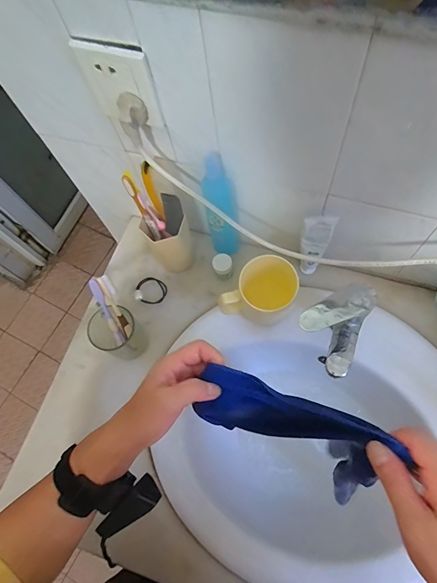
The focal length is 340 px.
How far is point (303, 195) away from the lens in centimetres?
49.1

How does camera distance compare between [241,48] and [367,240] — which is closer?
[241,48]

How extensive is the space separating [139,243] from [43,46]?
0.993 ft

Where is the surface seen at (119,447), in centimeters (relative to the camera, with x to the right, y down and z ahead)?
(-9.2, 14.6, 31.0)

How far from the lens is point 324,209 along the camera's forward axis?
1.633 feet

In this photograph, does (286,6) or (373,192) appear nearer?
(286,6)

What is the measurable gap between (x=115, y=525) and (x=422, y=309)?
1.837 feet

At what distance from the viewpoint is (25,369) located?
56.93 inches

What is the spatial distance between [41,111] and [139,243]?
23.7 cm

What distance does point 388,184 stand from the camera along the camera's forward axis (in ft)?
1.412

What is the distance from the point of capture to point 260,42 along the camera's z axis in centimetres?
34.6

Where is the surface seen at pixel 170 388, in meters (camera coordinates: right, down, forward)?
(-0.044, 0.091, 0.310)

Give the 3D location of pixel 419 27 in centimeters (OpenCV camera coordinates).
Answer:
(15.4, -19.9, 27.7)

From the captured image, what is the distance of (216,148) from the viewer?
0.477 metres

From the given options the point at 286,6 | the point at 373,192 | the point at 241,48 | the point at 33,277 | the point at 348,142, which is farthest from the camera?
the point at 33,277

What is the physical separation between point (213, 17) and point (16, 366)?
1503mm

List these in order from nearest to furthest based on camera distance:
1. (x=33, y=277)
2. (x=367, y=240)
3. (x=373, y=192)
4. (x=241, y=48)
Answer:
(x=241, y=48), (x=373, y=192), (x=367, y=240), (x=33, y=277)

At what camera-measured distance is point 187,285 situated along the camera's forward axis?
2.078ft

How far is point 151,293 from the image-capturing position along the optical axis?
2.064 ft

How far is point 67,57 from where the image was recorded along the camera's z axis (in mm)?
450

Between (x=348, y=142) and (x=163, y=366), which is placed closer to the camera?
(x=163, y=366)

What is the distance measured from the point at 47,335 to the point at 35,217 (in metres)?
0.496

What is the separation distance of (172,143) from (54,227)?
4.231 ft
